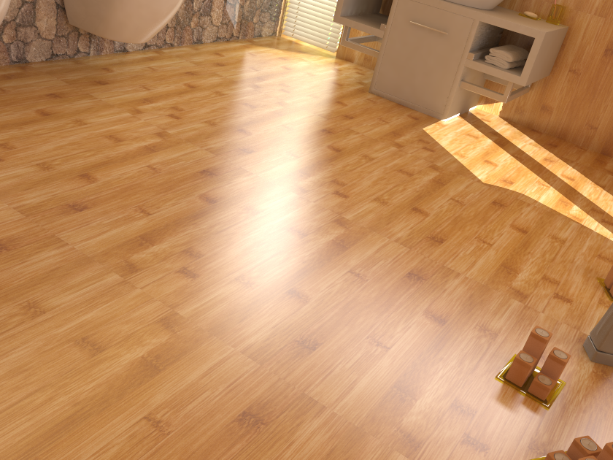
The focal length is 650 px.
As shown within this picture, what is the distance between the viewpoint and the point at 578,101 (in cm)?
360

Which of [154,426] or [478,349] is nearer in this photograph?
[154,426]

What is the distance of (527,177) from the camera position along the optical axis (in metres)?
3.01

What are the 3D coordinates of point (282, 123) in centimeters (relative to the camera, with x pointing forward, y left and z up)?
(293, 11, 48)

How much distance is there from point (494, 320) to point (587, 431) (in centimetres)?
42

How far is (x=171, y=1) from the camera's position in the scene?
2776mm

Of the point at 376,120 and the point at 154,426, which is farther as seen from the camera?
the point at 376,120

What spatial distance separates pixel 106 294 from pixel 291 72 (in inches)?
95.8

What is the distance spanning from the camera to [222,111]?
114 inches

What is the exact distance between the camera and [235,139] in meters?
2.64

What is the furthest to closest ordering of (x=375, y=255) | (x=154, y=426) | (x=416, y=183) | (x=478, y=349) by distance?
(x=416, y=183) > (x=375, y=255) > (x=478, y=349) > (x=154, y=426)

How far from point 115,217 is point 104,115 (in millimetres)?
828

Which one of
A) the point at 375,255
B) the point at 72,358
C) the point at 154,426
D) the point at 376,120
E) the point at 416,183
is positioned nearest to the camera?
the point at 154,426

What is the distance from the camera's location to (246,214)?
82.5 inches

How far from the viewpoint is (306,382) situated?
57.1 inches

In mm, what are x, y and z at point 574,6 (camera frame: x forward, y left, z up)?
(3473, -1411, 1173)

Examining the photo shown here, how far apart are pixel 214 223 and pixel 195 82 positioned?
1400mm

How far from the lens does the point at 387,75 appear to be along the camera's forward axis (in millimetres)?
3612

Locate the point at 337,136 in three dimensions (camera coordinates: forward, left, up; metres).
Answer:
(2.94, -0.14, 0.42)

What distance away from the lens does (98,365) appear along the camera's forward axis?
53.4 inches

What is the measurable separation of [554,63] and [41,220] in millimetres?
2908

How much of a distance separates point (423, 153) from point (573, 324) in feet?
4.11
